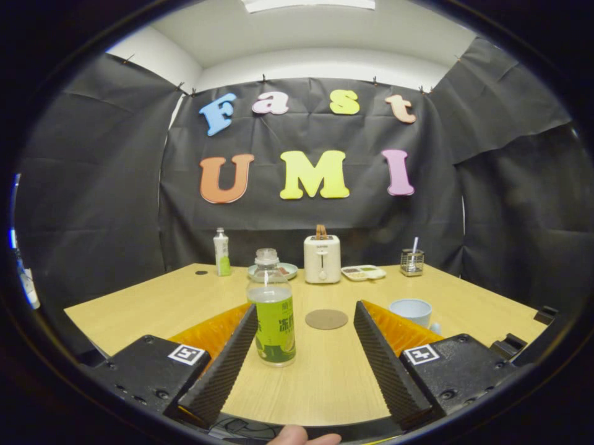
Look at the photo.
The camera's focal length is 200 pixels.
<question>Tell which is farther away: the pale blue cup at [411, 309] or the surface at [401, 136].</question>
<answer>surface at [401, 136]</answer>
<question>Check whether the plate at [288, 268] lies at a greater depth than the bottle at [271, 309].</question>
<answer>yes</answer>
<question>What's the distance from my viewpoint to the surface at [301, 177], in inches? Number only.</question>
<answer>36.0</answer>
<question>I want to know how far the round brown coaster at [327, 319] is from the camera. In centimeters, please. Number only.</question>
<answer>37.2</answer>
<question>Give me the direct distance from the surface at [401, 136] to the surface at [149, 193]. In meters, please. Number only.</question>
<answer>1.401</answer>
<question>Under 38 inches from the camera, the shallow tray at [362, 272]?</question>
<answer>yes</answer>
